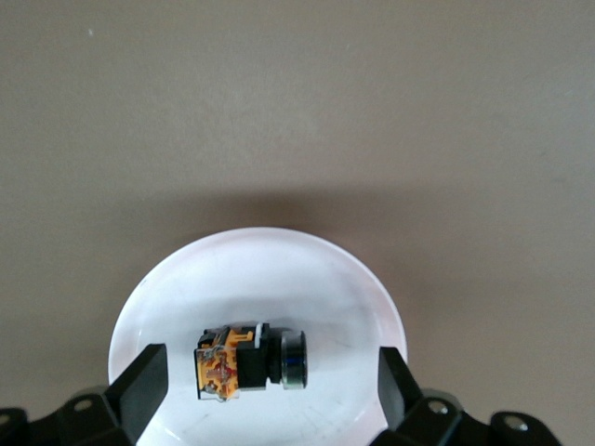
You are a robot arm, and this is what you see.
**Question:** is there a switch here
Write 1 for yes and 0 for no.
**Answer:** 1

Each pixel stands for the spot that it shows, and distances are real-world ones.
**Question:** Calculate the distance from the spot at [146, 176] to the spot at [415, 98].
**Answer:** around 17.3 centimeters

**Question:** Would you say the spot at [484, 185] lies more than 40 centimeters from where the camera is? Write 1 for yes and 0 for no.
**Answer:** 0

